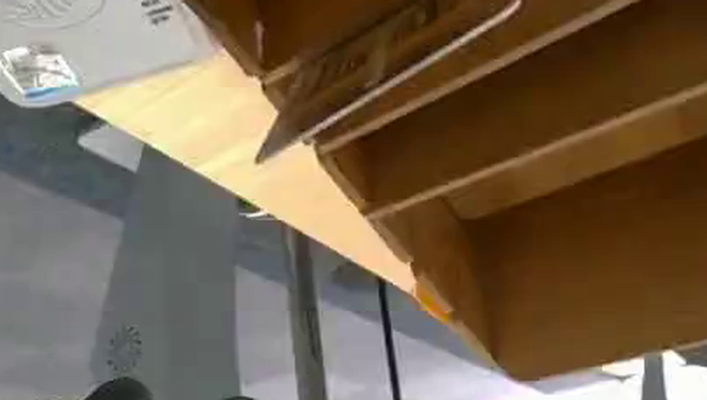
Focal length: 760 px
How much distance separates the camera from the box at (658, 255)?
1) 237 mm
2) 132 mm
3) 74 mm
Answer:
1) 237 mm
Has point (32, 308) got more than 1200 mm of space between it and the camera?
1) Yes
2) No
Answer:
1) Yes
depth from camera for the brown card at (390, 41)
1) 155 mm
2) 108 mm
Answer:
1) 155 mm
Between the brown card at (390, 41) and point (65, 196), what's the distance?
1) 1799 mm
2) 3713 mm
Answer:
1) 1799 mm
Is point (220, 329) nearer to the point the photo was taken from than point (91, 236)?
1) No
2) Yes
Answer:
2) Yes
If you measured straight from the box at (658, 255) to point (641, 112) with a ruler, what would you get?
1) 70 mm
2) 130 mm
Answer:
1) 70 mm
